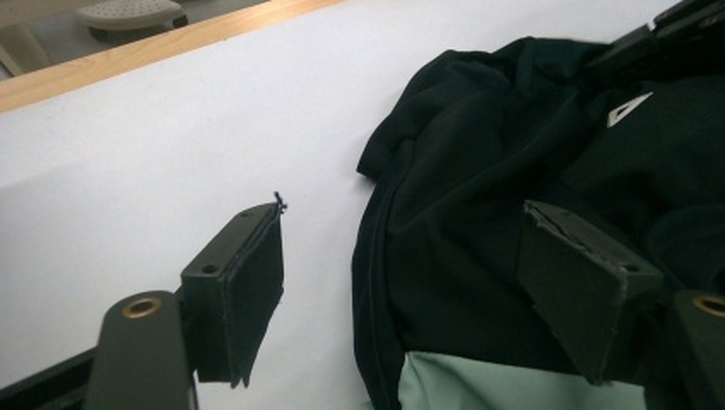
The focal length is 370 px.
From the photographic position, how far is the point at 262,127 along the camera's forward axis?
0.244 m

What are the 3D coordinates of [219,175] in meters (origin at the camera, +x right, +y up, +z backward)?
(-0.085, 0.018, -0.219)

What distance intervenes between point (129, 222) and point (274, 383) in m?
0.121

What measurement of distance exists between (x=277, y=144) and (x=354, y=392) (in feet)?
0.497

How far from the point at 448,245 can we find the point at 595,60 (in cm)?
18.3

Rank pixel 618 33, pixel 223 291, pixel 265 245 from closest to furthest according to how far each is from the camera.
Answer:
1. pixel 223 291
2. pixel 265 245
3. pixel 618 33

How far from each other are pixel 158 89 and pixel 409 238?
0.781ft

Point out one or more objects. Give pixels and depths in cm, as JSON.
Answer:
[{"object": "mint panel", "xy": [513, 385], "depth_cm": 10.9}]

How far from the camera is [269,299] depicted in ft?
0.300

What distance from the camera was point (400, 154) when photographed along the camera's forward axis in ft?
0.624

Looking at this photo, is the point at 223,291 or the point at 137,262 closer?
the point at 223,291

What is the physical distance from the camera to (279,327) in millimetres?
161

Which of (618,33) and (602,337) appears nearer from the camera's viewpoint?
(602,337)

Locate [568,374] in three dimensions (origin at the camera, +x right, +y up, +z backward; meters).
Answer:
(0.059, -0.049, -0.107)

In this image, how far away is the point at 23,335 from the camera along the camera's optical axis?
161 mm

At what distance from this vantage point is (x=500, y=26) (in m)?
0.321

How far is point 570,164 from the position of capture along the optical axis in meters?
0.191

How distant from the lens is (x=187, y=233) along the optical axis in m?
0.193
